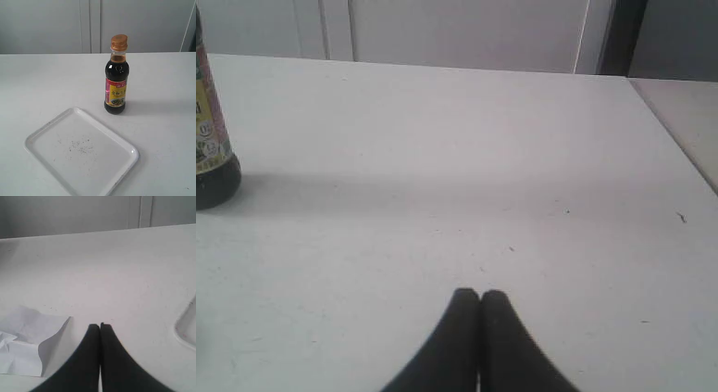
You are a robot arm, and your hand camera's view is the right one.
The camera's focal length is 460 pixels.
<question>is the gripper right of the bottle seen at (x=205, y=139)
(Y/N)</question>
<answer>Y</answer>
<question>What distance along the pointing axis separates the jaws from the bottle seen at (x=205, y=139)?</question>
<answer>25.4cm</answer>
